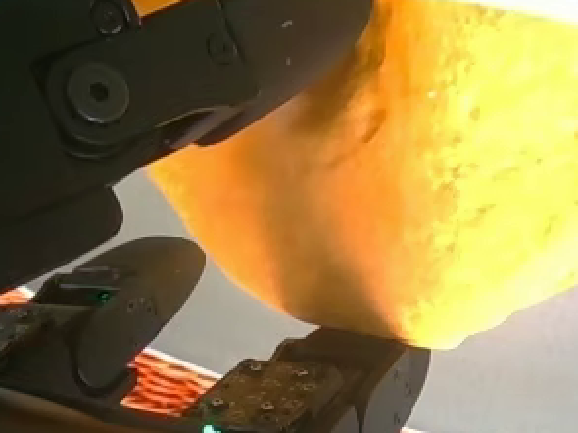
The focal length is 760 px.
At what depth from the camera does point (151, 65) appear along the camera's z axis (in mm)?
84

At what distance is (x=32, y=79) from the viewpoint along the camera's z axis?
77 millimetres

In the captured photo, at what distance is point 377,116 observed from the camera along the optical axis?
0.364 ft

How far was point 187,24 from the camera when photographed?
0.087 meters

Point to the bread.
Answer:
[455,173]

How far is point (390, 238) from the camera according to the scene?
118mm

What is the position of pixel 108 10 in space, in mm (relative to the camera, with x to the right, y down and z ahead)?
(-19, -22, 82)

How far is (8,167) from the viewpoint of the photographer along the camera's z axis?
2.95 inches

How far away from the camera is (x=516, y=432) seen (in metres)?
0.226

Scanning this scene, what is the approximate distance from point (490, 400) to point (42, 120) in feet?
0.617

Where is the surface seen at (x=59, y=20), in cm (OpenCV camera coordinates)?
(-2.4, -2.0, 7.9)

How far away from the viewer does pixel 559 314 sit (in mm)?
219
